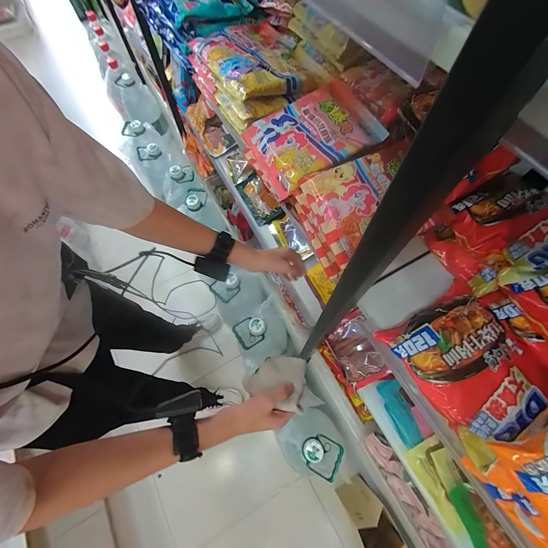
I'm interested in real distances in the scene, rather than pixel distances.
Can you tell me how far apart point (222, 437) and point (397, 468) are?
1.849ft

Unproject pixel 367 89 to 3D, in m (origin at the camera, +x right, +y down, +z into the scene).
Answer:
(0.142, -0.279, 0.399)

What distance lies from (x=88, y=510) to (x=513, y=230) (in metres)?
1.446

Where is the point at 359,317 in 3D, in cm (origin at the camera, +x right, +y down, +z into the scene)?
(20.6, 10.5, 63.6)

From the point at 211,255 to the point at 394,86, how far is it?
0.404 metres

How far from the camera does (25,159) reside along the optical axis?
0.251m

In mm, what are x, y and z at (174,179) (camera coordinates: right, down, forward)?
(-519, -492, 1378)

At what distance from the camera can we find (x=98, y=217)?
423mm

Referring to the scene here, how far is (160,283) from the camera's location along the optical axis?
141.1 centimetres

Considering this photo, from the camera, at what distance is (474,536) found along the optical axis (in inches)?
19.76

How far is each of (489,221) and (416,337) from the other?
0.614 feet

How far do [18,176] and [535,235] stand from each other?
23.39 inches

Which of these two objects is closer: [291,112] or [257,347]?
[291,112]

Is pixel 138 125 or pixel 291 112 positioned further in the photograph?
pixel 138 125

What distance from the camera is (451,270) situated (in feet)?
1.348

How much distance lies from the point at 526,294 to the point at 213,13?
2.362 feet

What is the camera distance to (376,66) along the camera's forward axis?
40.6 centimetres

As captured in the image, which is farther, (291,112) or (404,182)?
(291,112)

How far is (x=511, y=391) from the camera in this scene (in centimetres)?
29.9

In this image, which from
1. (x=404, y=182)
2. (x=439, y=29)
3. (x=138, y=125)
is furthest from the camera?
(x=138, y=125)

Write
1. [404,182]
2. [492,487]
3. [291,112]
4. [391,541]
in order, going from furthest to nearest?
[391,541]
[291,112]
[492,487]
[404,182]

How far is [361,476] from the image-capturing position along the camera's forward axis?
3.562 feet

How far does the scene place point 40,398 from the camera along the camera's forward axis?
451 mm
